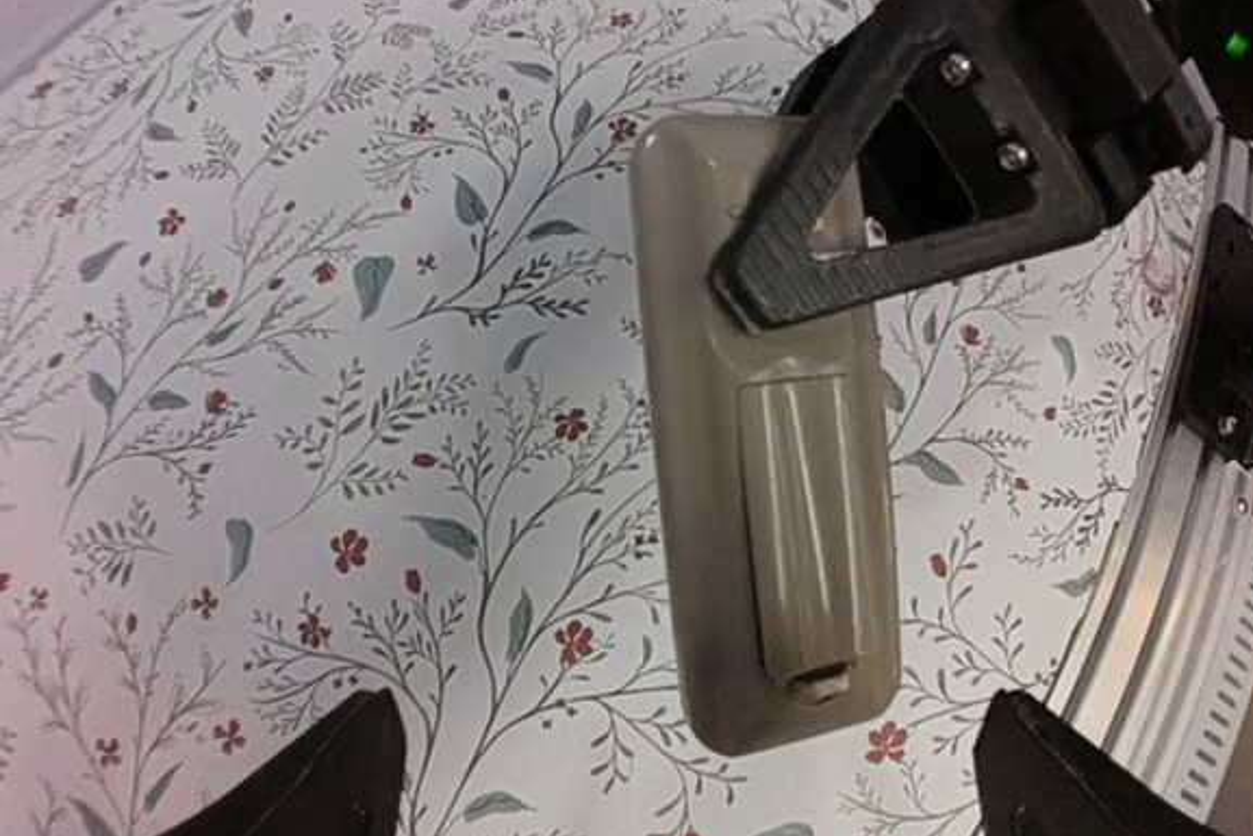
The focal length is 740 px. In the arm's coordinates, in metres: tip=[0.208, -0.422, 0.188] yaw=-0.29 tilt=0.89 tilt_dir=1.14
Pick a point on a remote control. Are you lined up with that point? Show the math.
Remote control: at (761, 483)
Going straight down, the gripper lands at: (610, 713)
Error right in the image ≈ 0.017 m
Error up in the image ≈ 0.047 m
Image right, in the arm's axes = (cos(yaw), sin(yaw)) = (cos(-0.29), sin(-0.29)) = (0.958, -0.286)
Image up, in the arm's axes = (-sin(yaw), cos(yaw)) = (0.286, 0.958)
Move = error right × image right + error up × image up = 0.017 × (0.958, -0.286) + 0.047 × (0.286, 0.958) = (0.030, 0.040) m
Goal = tip + move = (0.208, -0.422) + (0.030, 0.040) = (0.238, -0.382) m
Distance to move = √(0.030² + 0.040²) = 0.050 m
Lined up (within 0.02 m)? 0.050 ≥ 0.02, so no
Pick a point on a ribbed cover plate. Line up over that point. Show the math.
Ribbed cover plate: at (808, 526)
Going straight down, the gripper lands at: (610, 713)
Error right in the image ≈ 0.028 m
Error up in the image ≈ 0.040 m
Image right, in the arm's axes = (cos(yaw), sin(yaw)) = (cos(-0.29), sin(-0.29)) = (0.958, -0.286)
Image up, in the arm's axes = (-sin(yaw), cos(yaw)) = (0.286, 0.958)
Move = error right × image right + error up × image up = 0.028 × (0.958, -0.286) + 0.040 × (0.286, 0.958) = (0.038, 0.030) m
Goal = tip + move = (0.208, -0.422) + (0.038, 0.030) = (0.246, -0.392) m
Distance to move = √(0.038² + 0.030²) = 0.048 m
Lined up to begin with (within 0.02 m)? 0.048 ≥ 0.02, so no
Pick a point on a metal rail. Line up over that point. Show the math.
Metal rail: at (1173, 570)
Going straight down, the gripper lands at: (610, 713)
Error right in the image ≈ 0.280 m
Error up in the image ≈ 0.049 m
Image right, in the arm's axes = (cos(yaw), sin(yaw)) = (cos(-0.29), sin(-0.29)) = (0.958, -0.286)
Image up, in the arm's axes = (-sin(yaw), cos(yaw)) = (0.286, 0.958)
Move = error right × image right + error up × image up = 0.280 × (0.958, -0.286) + 0.049 × (0.286, 0.958) = (0.282, -0.033) m
Goal = tip + move = (0.208, -0.422) + (0.282, -0.033) = (0.490, -0.455) m
Distance to move = √(0.282² + (-0.033)²) = 0.284 m
Lined up to begin with (within 0.02 m)? 0.284 ≥ 0.02, so no
